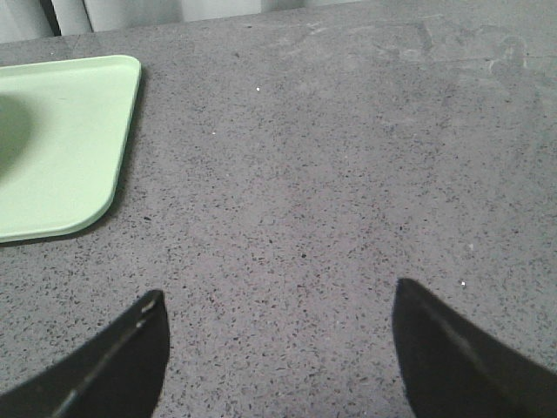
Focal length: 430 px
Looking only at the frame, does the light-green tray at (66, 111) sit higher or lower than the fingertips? The light-green tray at (66, 111) is higher in the frame.
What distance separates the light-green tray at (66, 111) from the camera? Roughly 43.8 centimetres.
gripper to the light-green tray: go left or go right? For the light-green tray, it's left.
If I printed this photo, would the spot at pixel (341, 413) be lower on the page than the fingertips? Yes.
